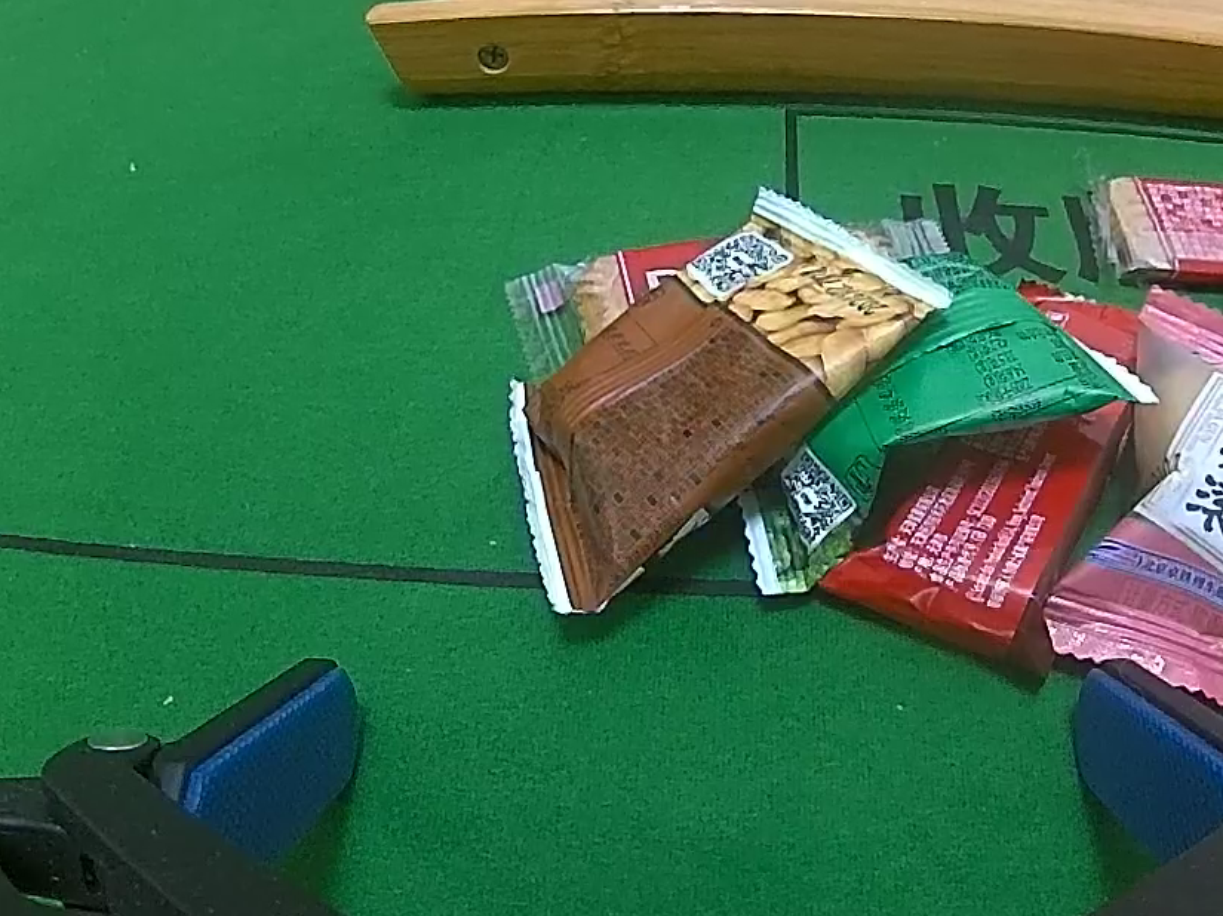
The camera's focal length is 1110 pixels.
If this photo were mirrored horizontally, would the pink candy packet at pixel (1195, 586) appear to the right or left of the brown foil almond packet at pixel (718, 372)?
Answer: Left.
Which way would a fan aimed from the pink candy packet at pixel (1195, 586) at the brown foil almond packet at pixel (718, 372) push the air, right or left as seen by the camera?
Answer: Left.
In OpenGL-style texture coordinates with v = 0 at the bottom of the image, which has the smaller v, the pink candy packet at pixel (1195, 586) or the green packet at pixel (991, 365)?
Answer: The pink candy packet.
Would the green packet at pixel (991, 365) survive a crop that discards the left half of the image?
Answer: Yes.
